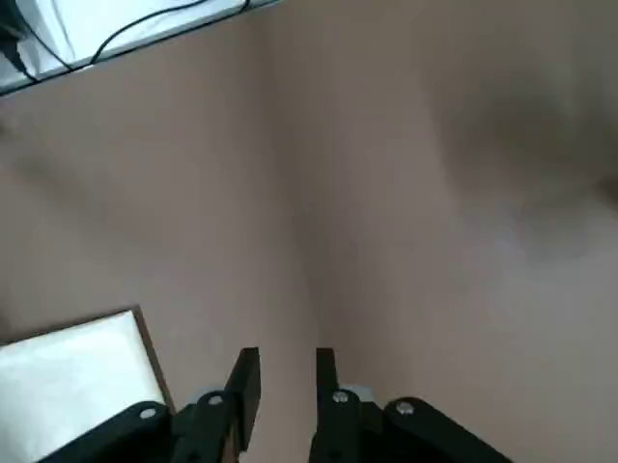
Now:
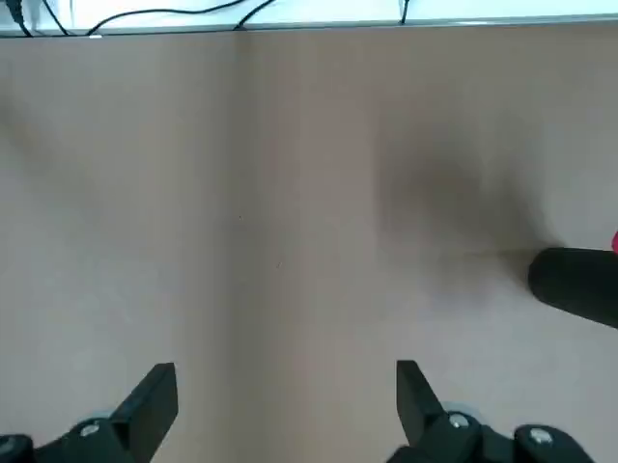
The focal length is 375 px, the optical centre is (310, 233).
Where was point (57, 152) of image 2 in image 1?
[101, 195]
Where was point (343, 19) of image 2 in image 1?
out of view
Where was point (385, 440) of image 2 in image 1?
[501, 402]
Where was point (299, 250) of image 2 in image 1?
[371, 234]
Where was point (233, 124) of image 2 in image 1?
[268, 119]
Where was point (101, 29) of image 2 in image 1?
[103, 52]
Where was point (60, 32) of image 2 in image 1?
[63, 68]
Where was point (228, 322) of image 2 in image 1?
[315, 323]
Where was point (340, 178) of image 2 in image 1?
[397, 148]
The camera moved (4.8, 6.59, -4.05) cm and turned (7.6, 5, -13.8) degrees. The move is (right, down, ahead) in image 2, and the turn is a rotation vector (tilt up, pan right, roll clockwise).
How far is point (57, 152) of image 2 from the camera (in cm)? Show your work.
Same point in image 1: (101, 195)
Lens distortion: small
Without the rotation = (101, 195) rotated by (-7.6, -5, 13.8) degrees = (69, 189)
Disparity in y = 189 - 152 = 37 px
Pixels from centre = 189 - 233 = -44 px
Depth = (focal length * move down - pixels from centre * move ahead) / disparity = (375 * 6.59 - (-44) * (-4.05)) / 37 = (2471.25 - 178.2) / 37 = 2293.05 / 37 = 62.0 cm
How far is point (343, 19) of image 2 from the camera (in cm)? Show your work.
Same point in image 1: out of view, so can't triangulate
Depth by eye ~ 61.0 cm
